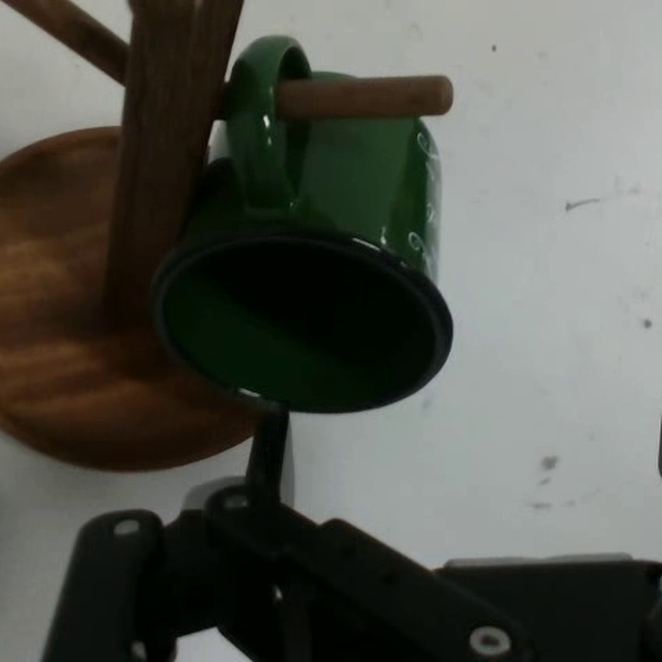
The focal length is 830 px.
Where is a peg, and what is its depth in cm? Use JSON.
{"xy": [362, 97], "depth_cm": 21.1}
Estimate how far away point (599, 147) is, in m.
0.46
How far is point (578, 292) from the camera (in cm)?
41.1
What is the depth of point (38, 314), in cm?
30.8
